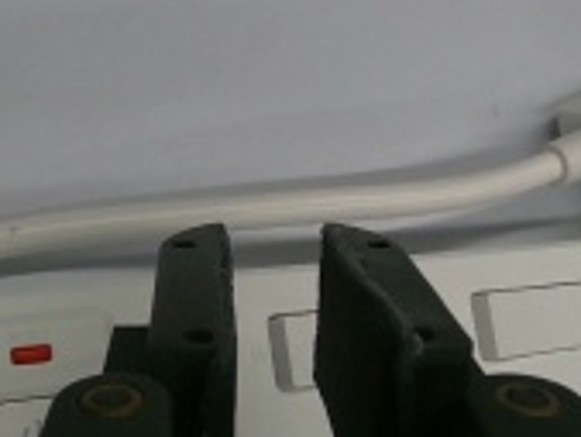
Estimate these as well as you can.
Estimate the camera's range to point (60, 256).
15.1 centimetres
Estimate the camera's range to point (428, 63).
19.5 centimetres
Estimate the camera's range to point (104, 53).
16.6 centimetres
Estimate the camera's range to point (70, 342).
12.4 centimetres
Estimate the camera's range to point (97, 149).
16.1 centimetres
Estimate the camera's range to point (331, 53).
18.6 centimetres
